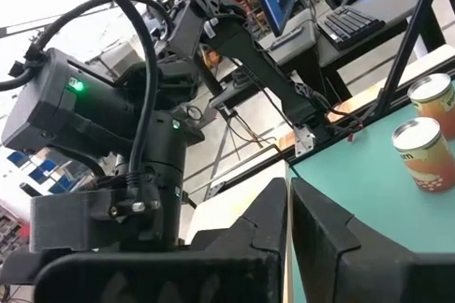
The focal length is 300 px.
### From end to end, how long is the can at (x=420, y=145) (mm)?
114 mm, roughly.

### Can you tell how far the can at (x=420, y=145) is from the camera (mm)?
Looks like 417 mm.

